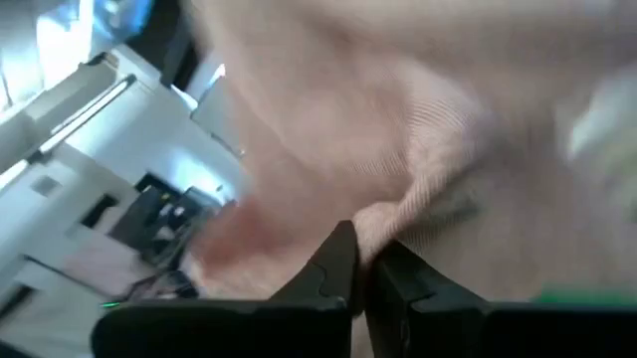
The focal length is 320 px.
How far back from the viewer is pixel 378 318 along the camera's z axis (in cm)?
8.1

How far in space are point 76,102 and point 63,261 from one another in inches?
63.07

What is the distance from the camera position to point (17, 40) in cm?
234.5

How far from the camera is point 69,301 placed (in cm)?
314.1

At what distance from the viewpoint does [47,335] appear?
9.925ft

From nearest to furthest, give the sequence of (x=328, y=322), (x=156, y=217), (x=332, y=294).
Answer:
(x=328, y=322) → (x=332, y=294) → (x=156, y=217)

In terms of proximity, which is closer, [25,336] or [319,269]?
[319,269]

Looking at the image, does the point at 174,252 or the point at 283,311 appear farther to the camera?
the point at 174,252

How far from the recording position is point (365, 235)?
0.302 ft

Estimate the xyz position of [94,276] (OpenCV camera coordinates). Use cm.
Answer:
(-230.3, 96.1, 323.1)

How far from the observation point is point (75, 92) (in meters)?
3.25

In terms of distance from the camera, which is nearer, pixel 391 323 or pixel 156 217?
pixel 391 323

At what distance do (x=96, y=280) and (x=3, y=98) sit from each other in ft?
5.98

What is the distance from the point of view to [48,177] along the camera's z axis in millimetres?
3266

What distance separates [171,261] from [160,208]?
47.4 centimetres

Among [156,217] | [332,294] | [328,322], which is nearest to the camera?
[328,322]

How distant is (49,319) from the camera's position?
3056mm

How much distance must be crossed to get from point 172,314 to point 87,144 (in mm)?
4256

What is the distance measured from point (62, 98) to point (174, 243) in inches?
75.37

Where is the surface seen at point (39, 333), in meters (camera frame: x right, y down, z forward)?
(-2.655, 1.427, 3.006)

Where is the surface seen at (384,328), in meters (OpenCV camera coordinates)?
(0.015, 0.034, 0.075)

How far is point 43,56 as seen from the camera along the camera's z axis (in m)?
2.65
